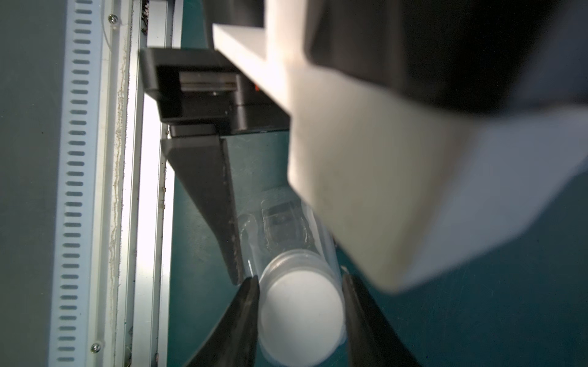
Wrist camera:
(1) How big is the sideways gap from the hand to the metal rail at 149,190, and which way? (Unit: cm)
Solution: Close to 17.6 cm left.
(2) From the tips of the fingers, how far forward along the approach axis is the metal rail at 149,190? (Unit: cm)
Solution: I'd say 14.6 cm.
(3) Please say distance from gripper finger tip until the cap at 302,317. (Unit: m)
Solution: Around 0.012 m, I'd say.
